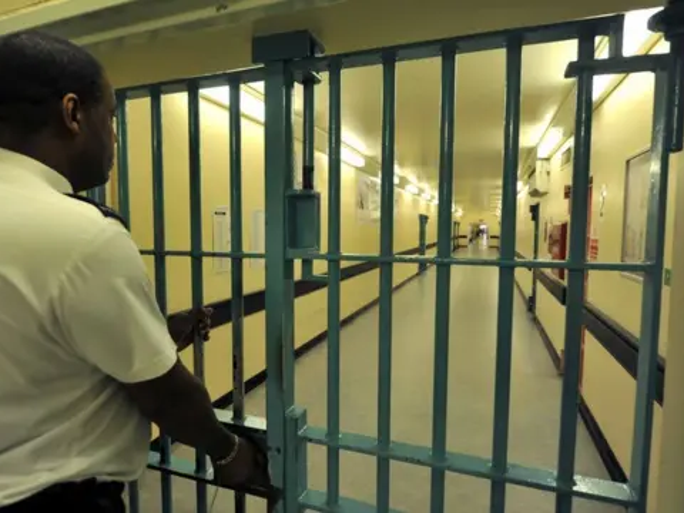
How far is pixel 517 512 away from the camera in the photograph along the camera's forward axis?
2.27 metres

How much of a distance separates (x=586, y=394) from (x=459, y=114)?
264cm

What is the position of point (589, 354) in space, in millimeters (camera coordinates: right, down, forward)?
(1915, 760, 3240)

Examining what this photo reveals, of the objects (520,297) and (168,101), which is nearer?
(168,101)

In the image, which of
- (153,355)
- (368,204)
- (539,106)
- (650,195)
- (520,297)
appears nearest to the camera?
(153,355)

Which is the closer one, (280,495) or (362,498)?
(280,495)

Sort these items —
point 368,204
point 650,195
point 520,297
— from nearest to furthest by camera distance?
point 650,195
point 368,204
point 520,297

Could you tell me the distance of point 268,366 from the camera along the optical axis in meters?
1.28

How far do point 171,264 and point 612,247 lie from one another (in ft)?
9.83

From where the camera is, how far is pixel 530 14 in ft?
3.25

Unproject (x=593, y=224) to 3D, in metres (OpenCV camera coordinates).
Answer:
(2.00, -0.26, 3.32)

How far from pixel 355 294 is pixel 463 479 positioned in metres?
4.39

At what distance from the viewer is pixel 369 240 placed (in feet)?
23.5

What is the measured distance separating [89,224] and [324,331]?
5.00m

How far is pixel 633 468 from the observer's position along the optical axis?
3.50ft

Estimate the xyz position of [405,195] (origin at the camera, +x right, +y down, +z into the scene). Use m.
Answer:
(1.67, -1.62, 10.90)

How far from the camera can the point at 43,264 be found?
0.68 meters

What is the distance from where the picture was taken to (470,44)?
114 centimetres

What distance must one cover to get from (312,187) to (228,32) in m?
0.50

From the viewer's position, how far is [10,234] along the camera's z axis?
678mm

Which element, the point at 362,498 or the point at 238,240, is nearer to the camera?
the point at 238,240

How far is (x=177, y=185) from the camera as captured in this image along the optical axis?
2773mm

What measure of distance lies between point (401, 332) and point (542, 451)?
10.7ft
